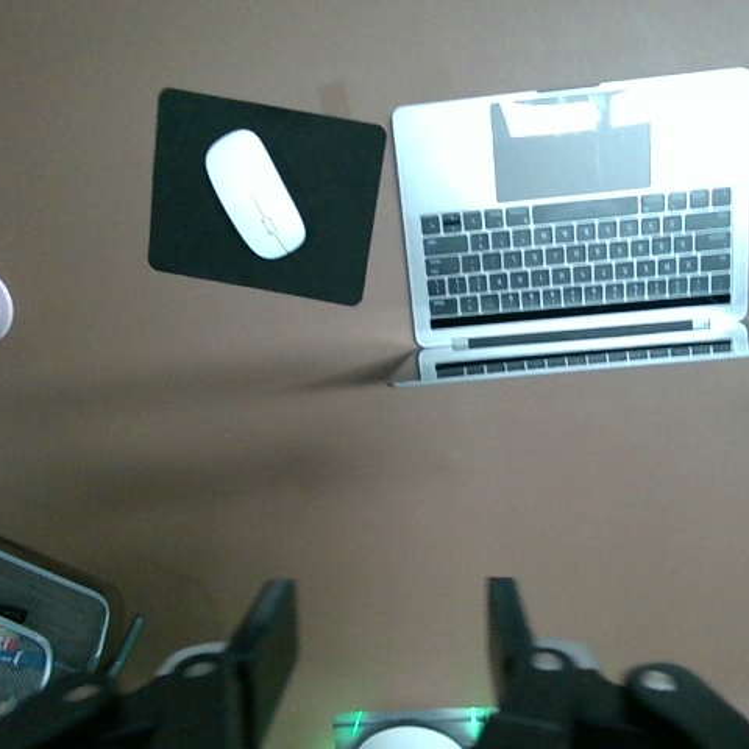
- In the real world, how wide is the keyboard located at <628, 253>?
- roughly 10.1 cm
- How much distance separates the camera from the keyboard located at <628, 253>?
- roughly 53.6 cm
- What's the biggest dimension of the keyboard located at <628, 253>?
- roughly 27.2 cm
